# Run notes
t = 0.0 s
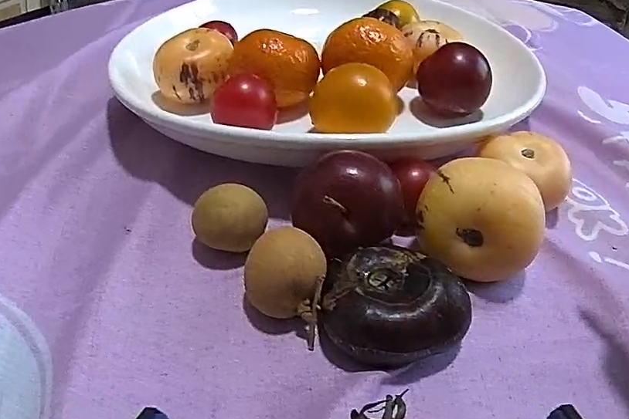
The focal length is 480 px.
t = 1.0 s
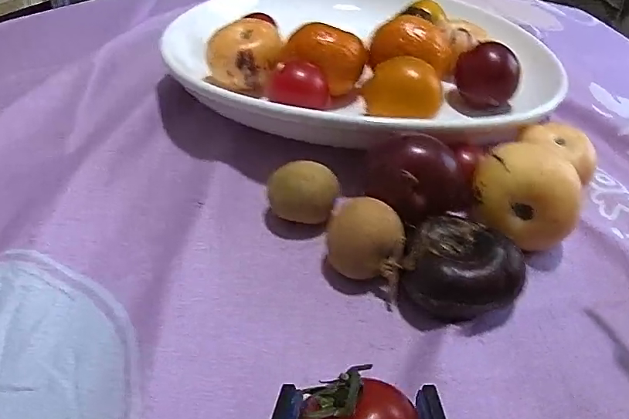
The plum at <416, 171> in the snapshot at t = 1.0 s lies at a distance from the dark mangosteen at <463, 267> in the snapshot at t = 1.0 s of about 4.1 centimetres.
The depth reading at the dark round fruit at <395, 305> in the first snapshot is 13.9 centimetres.
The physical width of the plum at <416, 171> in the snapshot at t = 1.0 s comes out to 3.7 centimetres.
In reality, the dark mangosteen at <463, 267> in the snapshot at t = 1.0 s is 4.2 centimetres wide.
